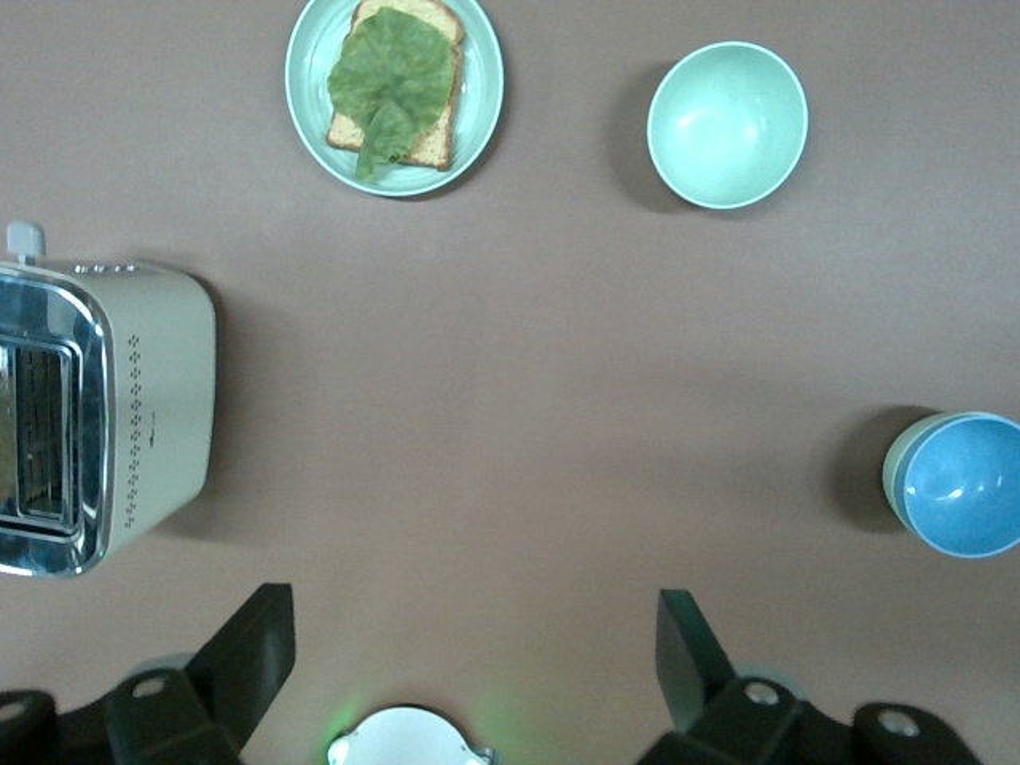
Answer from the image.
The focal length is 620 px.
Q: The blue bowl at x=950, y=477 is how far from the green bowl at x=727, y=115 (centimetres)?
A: A string stretched from the green bowl at x=727, y=115 to the blue bowl at x=950, y=477 would measure 41.8 centimetres.
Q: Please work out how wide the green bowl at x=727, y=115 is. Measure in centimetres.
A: The real width of the green bowl at x=727, y=115 is roughly 13.4 centimetres.
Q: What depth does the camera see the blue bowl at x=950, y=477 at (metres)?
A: Along the camera's viewing axis, the blue bowl at x=950, y=477 is 0.611 metres out.
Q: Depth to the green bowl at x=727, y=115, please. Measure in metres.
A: Relative to the camera, the green bowl at x=727, y=115 sits at a depth of 0.560 metres.
